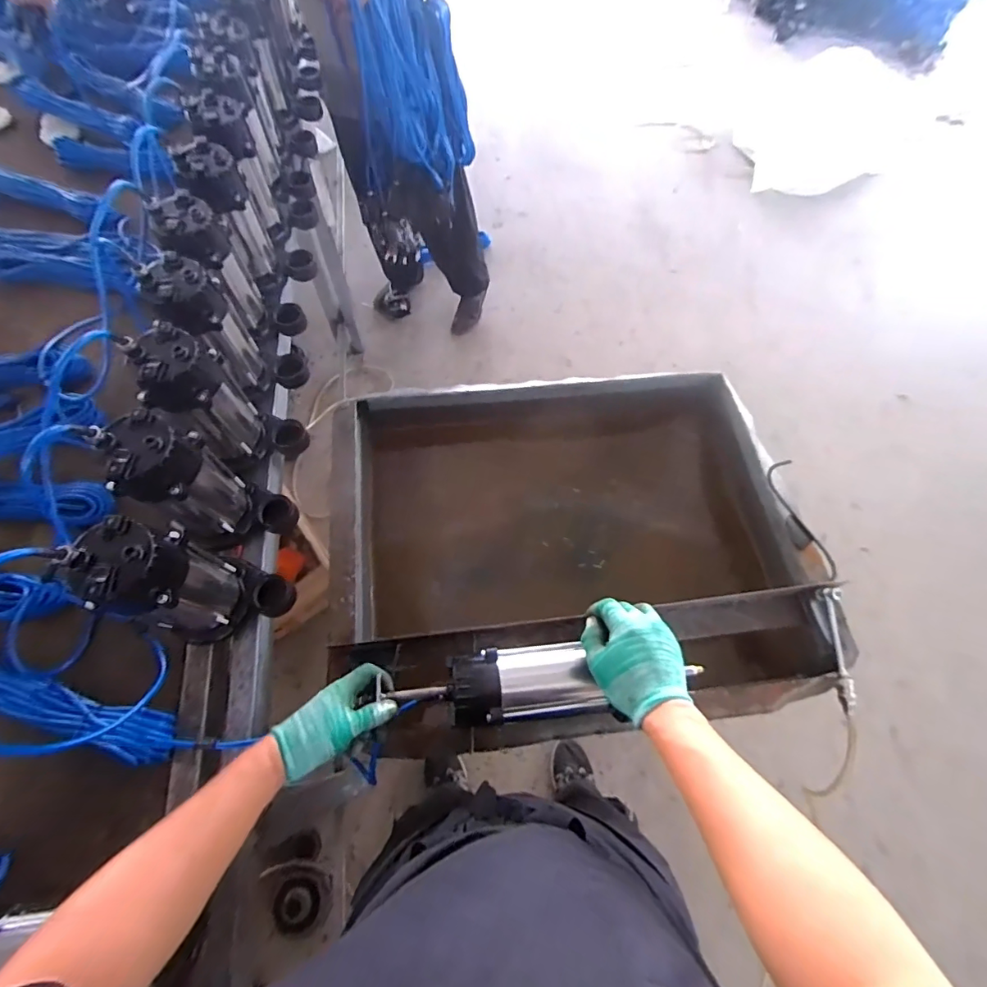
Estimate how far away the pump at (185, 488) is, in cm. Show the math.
Edge pixels: (102, 429), (284, 534)
True size ≈ 28.8 cm
Size in pixels = √((284 - 102)² + (534 - 429)²) = 210 px
Focal length ≈ 480 px
Depth = focal length · true size / size in pixels = 480 · 28.8 / 210 = 65.8 cm
